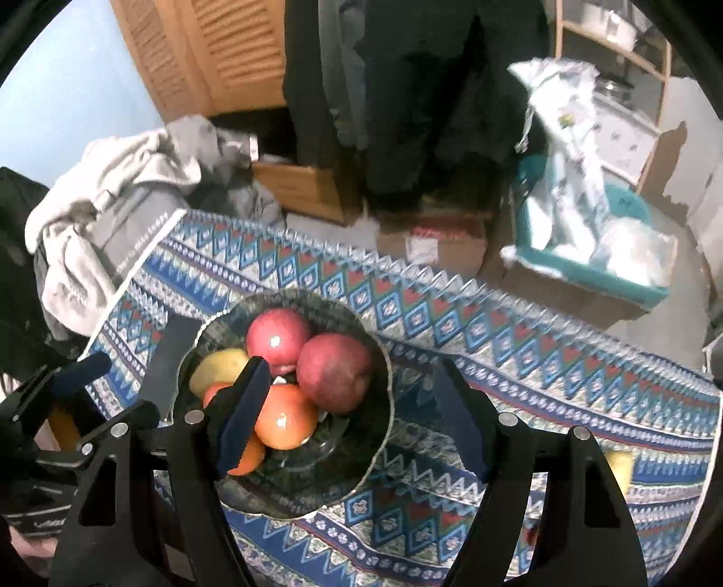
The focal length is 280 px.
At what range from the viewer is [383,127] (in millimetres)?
386

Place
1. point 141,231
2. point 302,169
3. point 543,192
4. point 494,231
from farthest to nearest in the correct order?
1. point 302,169
2. point 494,231
3. point 141,231
4. point 543,192

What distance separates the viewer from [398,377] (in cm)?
27.4

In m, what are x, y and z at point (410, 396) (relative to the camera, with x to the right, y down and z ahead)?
(0.060, 0.102, 0.257)

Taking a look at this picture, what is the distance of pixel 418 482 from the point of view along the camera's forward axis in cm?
19.7

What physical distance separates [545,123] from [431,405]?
0.396 meters

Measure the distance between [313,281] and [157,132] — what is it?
1.603 feet

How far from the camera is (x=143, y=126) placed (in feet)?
2.347

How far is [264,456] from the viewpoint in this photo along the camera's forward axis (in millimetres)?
234

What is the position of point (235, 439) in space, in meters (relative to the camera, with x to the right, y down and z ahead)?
(-0.037, 0.048, 0.076)

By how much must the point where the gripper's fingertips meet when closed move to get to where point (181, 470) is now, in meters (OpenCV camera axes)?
(-0.045, 0.010, -0.078)

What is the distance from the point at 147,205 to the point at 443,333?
56.2 centimetres

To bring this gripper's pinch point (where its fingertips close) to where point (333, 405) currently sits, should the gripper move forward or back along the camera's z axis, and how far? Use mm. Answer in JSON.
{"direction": "forward", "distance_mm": 98}

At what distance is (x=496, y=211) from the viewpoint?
22.16 inches

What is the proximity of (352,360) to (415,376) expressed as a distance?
0.080m

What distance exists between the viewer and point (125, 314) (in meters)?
0.371

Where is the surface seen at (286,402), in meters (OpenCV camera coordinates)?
(-0.057, 0.100, 0.235)

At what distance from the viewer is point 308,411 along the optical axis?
0.236 metres

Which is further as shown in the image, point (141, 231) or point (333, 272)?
point (141, 231)

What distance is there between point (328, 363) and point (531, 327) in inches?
8.62

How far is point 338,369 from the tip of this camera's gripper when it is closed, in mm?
100

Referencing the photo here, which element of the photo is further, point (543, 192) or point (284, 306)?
point (543, 192)

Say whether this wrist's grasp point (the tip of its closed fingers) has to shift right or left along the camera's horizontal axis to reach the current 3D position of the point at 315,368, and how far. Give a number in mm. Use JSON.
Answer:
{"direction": "left", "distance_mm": 30}

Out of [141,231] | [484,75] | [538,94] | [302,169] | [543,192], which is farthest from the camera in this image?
[302,169]

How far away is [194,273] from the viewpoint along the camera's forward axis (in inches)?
15.72

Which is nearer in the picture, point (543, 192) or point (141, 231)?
point (543, 192)

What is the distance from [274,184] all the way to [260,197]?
6.4 cm
